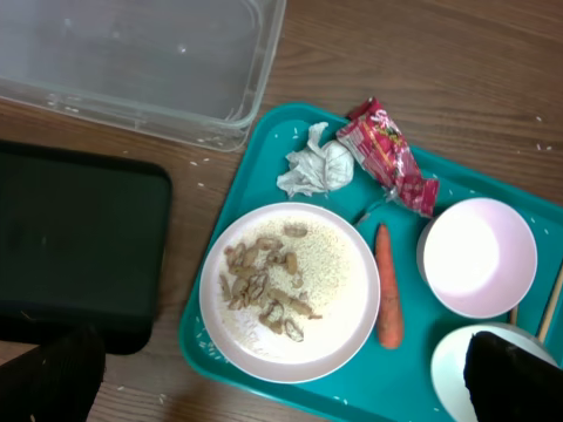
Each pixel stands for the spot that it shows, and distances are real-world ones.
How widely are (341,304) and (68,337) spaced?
1.142ft

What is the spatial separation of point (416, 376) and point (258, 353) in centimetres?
17.9

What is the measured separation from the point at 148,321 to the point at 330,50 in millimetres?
352

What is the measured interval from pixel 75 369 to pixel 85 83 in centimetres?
39.4

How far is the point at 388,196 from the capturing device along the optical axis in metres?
0.392

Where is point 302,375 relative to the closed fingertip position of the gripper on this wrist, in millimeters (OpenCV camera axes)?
(21, 137, 299)

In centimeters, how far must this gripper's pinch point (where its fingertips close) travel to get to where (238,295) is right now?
30.8

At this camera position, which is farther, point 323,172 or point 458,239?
point 458,239

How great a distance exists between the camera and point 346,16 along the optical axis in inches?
16.64

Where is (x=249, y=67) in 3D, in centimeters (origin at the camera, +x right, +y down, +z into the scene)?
(-3.4, -15.4, 41.0)

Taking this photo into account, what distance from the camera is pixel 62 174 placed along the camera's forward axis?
1.299ft

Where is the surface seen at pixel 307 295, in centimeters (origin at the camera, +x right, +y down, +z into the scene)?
(2.8, 8.9, 40.0)

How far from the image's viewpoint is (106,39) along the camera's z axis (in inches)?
15.82

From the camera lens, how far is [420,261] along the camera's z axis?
1.271 feet

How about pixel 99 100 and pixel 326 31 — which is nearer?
pixel 99 100

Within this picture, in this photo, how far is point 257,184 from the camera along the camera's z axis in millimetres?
409

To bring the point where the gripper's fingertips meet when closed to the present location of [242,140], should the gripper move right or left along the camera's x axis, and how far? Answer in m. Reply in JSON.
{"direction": "left", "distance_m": 0.041}

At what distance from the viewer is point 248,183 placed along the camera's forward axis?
40.7 cm

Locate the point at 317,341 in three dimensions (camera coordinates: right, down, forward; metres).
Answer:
(0.039, 0.140, 0.406)

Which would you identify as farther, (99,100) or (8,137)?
(8,137)

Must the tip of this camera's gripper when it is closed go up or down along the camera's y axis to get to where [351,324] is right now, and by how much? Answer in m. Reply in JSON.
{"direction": "down", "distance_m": 0.087}

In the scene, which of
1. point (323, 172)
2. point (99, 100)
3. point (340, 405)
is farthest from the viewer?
point (340, 405)

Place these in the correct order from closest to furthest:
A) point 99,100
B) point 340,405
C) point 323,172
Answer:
point 99,100 < point 323,172 < point 340,405

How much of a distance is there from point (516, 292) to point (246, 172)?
0.307 m

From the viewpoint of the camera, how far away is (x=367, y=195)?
1.367 ft

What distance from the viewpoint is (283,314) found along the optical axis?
399 millimetres

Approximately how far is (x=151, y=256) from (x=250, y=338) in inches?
5.31
